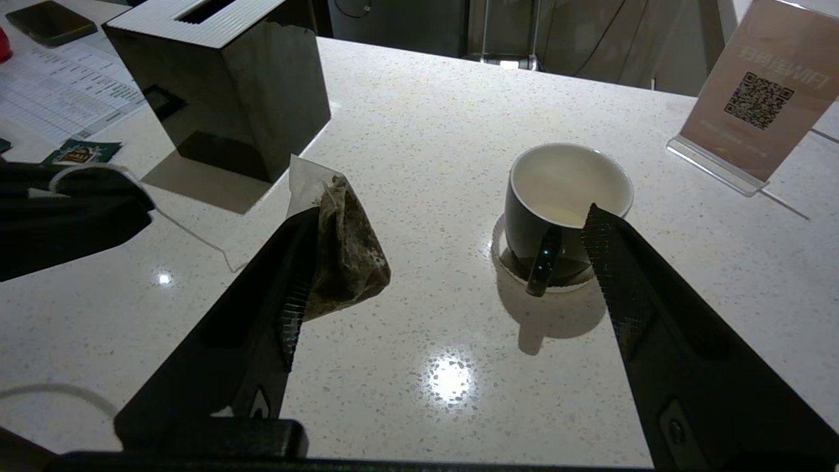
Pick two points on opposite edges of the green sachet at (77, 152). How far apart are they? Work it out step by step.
Actual span ≈ 8.0 cm
Opposite edges: (52, 152), (117, 152)
Apparent span = 117 − 52 = 65 px
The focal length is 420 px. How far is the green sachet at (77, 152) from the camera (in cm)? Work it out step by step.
Distance = focal length × actual span / apparent span = 420 × 8.0 / 65 = 51.7 cm
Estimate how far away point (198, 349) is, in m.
0.075
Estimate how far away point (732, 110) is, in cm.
40.7
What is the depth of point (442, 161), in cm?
46.8
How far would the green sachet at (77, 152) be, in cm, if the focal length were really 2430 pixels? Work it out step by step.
Distance = focal length × actual span / apparent span = 2430 × 8.0 / 65 = 299.1 cm
